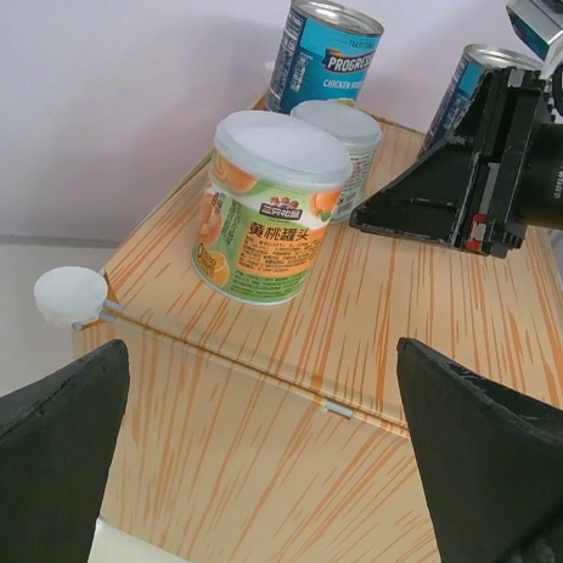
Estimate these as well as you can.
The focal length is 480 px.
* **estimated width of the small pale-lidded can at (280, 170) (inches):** 2.8
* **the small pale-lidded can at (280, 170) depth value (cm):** 22.8
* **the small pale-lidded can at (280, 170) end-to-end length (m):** 0.109
